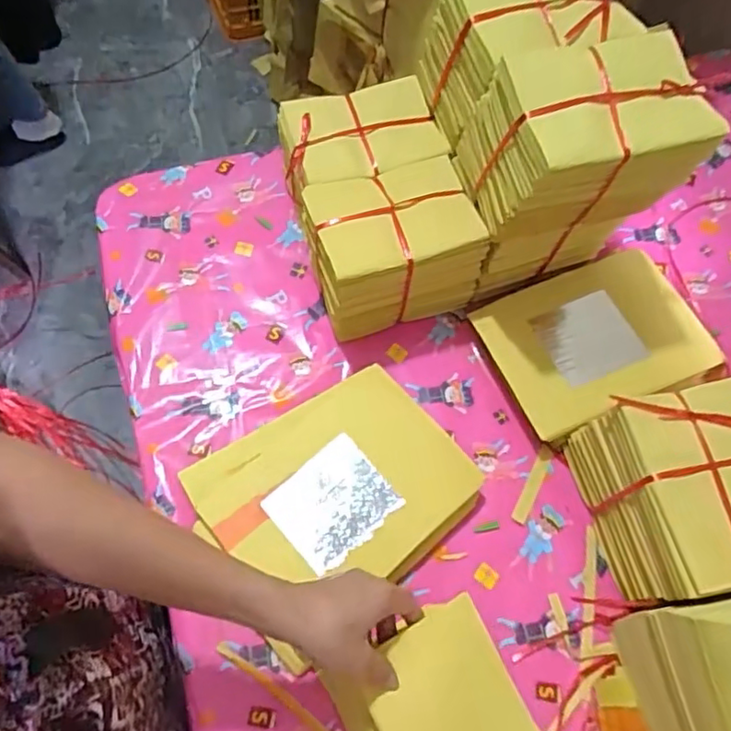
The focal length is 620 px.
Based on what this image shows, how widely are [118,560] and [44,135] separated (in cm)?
163.1

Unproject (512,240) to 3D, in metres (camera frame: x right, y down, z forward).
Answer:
(0.146, -0.125, 0.617)

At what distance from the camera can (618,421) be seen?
1.859 ft

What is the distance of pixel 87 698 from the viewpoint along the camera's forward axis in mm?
398

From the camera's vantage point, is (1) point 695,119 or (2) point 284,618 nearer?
(2) point 284,618

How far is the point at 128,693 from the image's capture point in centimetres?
45.5

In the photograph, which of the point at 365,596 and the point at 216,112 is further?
the point at 216,112

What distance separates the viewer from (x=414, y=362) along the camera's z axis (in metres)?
0.699

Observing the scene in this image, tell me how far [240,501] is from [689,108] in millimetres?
520

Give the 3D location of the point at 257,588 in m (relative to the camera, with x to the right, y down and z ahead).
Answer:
(-0.071, 0.145, 0.408)

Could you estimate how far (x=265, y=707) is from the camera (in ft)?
1.817

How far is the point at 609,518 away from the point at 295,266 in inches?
17.01

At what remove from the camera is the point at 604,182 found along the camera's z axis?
52.9 centimetres

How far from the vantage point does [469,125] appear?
61.3 centimetres

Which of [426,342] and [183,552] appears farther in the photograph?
[426,342]

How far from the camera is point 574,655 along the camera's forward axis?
597 mm

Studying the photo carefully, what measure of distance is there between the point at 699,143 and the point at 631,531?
13.60 inches

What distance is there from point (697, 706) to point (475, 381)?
1.107 ft

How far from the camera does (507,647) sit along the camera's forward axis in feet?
1.959

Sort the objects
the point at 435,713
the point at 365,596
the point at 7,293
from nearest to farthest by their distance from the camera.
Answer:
the point at 365,596 → the point at 435,713 → the point at 7,293

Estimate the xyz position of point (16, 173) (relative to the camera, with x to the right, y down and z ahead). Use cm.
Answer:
(-93.5, -51.3, 157.4)

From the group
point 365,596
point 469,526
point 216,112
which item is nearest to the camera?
point 365,596

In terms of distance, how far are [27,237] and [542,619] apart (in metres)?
1.475
